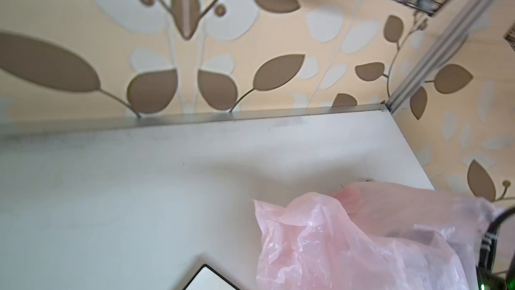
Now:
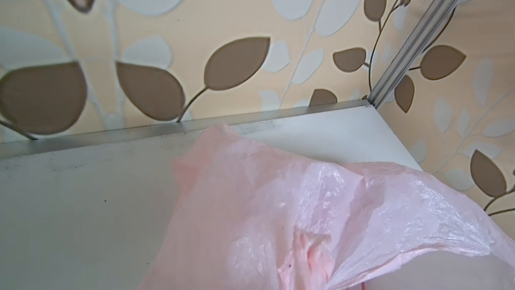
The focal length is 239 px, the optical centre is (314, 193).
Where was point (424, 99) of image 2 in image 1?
[434, 110]
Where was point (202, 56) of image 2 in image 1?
[254, 66]
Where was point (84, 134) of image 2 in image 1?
[169, 115]
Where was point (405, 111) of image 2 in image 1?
[417, 118]
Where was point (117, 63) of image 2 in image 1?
[199, 70]
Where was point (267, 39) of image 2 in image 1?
[303, 56]
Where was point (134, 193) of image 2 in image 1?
[201, 161]
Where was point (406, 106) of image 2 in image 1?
[418, 113]
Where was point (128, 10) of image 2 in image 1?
[212, 38]
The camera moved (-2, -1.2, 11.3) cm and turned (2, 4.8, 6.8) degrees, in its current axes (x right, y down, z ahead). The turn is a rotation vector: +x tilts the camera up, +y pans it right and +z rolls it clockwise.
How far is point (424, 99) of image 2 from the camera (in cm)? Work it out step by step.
Match in image 1: (434, 110)
Lens distortion: small, but non-square pixels can throw off triangulation
Depth by eye ≈ 61.2 cm
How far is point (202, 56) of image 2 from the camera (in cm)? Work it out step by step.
Match in image 1: (254, 66)
Lens distortion: small, but non-square pixels can throw off triangulation
Depth by eye ≈ 32.2 cm
